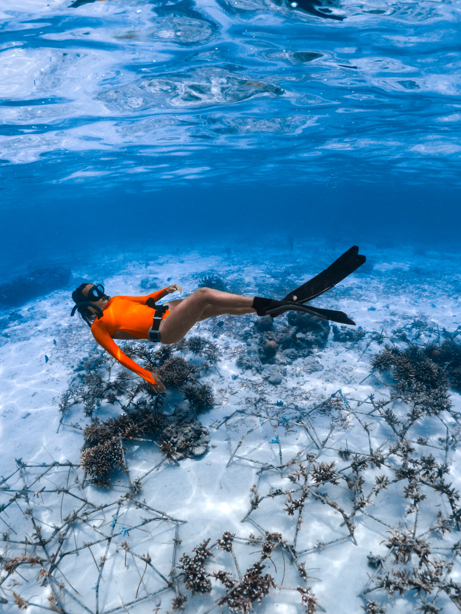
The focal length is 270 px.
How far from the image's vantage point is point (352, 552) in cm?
401

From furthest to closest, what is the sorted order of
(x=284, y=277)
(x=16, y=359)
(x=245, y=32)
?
1. (x=284, y=277)
2. (x=16, y=359)
3. (x=245, y=32)

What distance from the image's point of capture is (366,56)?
34.8ft

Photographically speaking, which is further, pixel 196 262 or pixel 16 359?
pixel 196 262

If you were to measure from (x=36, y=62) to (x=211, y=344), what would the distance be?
40.0 ft

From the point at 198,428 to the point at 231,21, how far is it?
12.4 meters

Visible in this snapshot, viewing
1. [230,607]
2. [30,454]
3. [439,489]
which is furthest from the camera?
[30,454]

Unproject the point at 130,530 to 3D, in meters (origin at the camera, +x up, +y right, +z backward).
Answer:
(-3.69, -1.65, -4.46)

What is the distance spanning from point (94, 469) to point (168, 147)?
2235 cm

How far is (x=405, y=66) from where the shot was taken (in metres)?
11.1

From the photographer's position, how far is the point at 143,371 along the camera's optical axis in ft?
14.3

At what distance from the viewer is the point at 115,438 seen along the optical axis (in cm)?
563

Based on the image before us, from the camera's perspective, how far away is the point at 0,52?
9281 mm

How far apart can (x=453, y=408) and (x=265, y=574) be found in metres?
6.03

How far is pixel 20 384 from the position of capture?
9523 millimetres

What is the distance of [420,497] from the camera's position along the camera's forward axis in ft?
13.8

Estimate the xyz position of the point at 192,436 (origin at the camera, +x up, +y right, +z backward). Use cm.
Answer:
(-285, -84, -595)

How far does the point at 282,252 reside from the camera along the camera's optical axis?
104 feet

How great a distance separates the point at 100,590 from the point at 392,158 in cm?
3375

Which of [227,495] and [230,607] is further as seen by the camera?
[227,495]

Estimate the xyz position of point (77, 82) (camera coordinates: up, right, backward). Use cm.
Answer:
(943, -642, -1133)

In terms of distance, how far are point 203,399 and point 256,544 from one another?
3193 millimetres

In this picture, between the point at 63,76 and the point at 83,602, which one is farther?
the point at 63,76
